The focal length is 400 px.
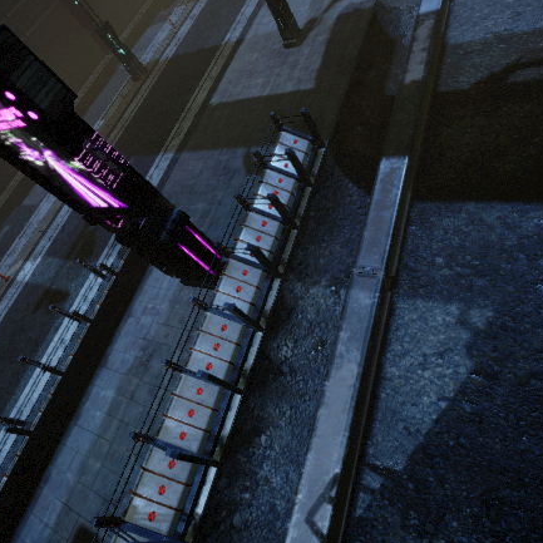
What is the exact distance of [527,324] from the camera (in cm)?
721

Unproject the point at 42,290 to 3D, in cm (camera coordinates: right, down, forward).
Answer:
(-688, 49, 1212)

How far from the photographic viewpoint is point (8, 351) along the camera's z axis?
37.4 feet

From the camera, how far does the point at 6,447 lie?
383 inches

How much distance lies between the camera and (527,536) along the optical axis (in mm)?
6119

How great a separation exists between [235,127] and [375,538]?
10.3 metres

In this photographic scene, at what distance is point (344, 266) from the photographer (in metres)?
9.09

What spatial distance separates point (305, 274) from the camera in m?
8.90

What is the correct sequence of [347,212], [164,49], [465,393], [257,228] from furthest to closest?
[164,49] > [347,212] > [257,228] > [465,393]

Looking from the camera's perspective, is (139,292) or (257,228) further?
(139,292)

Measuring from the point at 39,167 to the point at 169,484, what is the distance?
5693 millimetres

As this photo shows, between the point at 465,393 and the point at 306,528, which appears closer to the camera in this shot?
the point at 306,528

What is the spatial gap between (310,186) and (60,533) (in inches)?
335

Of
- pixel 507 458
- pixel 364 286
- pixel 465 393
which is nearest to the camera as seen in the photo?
pixel 507 458

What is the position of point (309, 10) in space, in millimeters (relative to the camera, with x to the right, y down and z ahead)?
(1331, -9299, 13266)

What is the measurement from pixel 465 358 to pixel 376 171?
4.41 meters

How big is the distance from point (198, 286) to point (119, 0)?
19.7 meters

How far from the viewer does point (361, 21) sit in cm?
1161

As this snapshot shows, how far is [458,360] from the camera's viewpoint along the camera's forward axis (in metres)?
7.44

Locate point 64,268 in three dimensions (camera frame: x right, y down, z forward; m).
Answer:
(-6.25, -0.15, 12.15)

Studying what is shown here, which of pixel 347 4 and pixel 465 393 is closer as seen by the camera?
pixel 465 393

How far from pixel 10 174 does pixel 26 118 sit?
14646mm

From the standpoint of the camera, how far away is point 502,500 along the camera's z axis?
639 centimetres
